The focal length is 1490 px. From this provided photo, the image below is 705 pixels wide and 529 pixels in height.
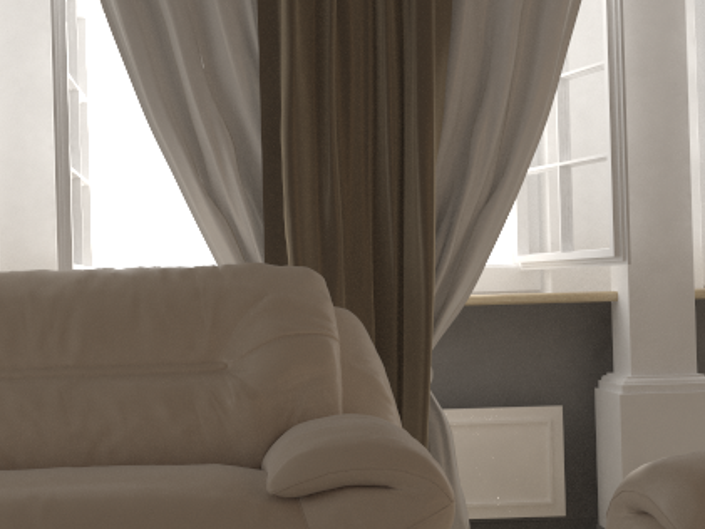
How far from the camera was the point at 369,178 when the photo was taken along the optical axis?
407 centimetres

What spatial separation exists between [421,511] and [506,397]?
7.19 feet

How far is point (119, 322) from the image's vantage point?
3.31m

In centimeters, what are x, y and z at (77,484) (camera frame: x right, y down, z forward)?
(-52, 42, 277)

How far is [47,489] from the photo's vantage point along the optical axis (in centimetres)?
275

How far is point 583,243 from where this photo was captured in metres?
4.90

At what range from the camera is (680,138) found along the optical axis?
179 inches

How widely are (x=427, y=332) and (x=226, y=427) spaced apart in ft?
3.07

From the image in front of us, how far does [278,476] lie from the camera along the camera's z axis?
2.74 meters

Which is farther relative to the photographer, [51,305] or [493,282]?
[493,282]

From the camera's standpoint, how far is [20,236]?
4739 millimetres

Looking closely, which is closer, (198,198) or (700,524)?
(700,524)

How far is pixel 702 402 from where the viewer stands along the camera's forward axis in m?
4.50

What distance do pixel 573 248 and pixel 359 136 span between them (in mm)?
939

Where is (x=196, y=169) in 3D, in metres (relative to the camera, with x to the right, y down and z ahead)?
(-0.43, -0.26, 4.11)

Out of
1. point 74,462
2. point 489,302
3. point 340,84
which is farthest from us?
point 489,302

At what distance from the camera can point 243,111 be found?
4.08 m

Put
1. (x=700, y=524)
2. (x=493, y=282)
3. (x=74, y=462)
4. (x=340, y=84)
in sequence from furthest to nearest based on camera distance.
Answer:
(x=493, y=282) > (x=340, y=84) > (x=74, y=462) > (x=700, y=524)

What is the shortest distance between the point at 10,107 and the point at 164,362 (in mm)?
1762

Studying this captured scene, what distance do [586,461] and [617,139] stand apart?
1.13 m

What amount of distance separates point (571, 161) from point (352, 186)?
85 centimetres

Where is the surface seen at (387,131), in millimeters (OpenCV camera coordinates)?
(94, -361, 4045)

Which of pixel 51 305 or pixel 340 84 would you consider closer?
pixel 51 305
